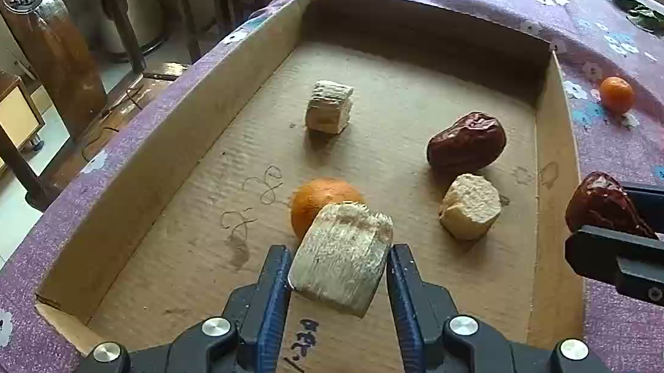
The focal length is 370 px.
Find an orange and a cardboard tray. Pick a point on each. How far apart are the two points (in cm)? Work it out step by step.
Orange: at (315, 194), depth ≈ 15.7 cm
Cardboard tray: at (184, 226), depth ≈ 17.6 cm
Gap across the image ≈ 7.2 cm
Depth gap = 17.6 - 15.7 = 1.9 cm
Straight-line distance = sqrt(gap across the image^2 + depth gap^2) = sqrt(7.2^2 + 1.9^2) = 7.4 cm
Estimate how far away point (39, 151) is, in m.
1.249
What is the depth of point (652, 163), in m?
0.222
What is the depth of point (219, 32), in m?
1.430
